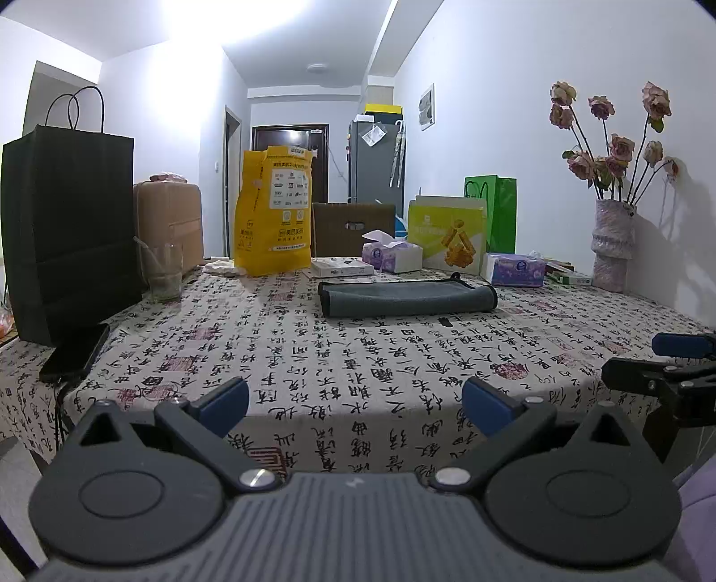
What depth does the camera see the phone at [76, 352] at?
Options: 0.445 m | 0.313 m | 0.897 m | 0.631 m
0.313 m
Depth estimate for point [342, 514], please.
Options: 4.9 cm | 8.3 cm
4.9 cm
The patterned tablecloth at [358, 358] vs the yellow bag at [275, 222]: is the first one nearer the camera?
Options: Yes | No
Yes
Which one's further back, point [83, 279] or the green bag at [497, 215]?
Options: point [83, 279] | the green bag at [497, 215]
the green bag at [497, 215]
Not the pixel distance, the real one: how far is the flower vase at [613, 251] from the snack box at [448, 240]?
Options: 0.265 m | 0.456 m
0.456 m
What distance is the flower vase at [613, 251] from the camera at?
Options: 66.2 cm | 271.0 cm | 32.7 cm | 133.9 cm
66.2 cm
